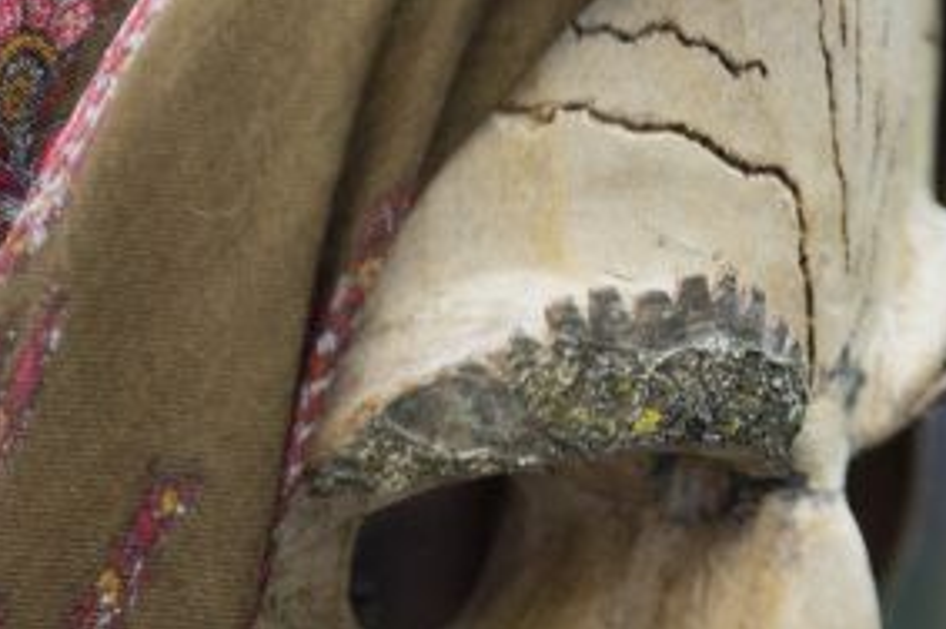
Question: distance from camera to the point at (793,168)? A rough figure will do. Tell me briefly.
Answer: That's 49cm.

Question: What distance separates the mask eye hole near (422,563) from the camera? A rough figure will do. Tell me briefly.
Answer: 53cm from the camera.

Question: Estimate the camera's range to the moss-covered eyebrow near (596,396). A rough figure will do. Tell me briefly.
Answer: Close to 47cm.

Question: what is distance between the moss-covered eyebrow near (596,396) and the mask eye hole near (422,563)
A rough figure will do. Tell me briefly.
Answer: Looks like 6cm.

Question: Can you tell how far the point at (75,446) is from the camera? A rough figure will do. Tell me briefly.
Answer: Depth: 46cm.

Question: In this picture, how far from the camera is the point at (68,526)? A rough figure will do. Tell me briefly.
Answer: The camera is 46cm from the point at (68,526).

